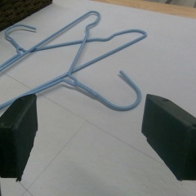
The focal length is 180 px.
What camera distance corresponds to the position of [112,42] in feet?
1.03

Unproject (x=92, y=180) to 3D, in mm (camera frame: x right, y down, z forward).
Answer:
(-5, 75, 161)

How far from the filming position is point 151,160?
175 millimetres

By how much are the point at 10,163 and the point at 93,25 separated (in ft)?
1.10

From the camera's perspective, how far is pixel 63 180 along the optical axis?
0.16 m

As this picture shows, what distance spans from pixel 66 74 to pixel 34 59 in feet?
0.24

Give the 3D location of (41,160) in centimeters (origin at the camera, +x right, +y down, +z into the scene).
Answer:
(-5.7, 6.3, 17.2)

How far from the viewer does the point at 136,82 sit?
0.809 feet

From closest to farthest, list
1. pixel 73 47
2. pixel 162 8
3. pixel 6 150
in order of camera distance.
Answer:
1. pixel 6 150
2. pixel 73 47
3. pixel 162 8

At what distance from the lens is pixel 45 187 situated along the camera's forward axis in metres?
0.15

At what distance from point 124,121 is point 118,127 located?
0.037 feet

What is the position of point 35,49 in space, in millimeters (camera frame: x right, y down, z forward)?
(-110, -86, 301)

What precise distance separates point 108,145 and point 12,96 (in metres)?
0.14

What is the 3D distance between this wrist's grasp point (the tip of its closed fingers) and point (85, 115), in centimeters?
9.8

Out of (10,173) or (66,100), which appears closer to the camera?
(10,173)

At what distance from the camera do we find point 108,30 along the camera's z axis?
339 mm

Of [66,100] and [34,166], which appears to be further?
[66,100]

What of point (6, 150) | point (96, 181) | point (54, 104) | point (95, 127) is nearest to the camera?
point (6, 150)

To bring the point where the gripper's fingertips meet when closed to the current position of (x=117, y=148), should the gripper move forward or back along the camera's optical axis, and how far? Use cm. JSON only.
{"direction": "forward", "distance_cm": 7.0}

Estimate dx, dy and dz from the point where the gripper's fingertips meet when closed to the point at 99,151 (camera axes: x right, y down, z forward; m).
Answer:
(0.008, 0.047, 0.067)

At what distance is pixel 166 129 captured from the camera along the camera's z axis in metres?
0.09

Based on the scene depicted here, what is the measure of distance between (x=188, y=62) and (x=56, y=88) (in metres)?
0.19

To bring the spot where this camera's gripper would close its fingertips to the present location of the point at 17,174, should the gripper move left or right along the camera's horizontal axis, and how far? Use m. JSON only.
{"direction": "left", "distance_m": 0.026}

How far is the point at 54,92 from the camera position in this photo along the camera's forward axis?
0.23m

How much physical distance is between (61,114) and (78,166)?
0.07 metres

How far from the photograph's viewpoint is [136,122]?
0.668 ft
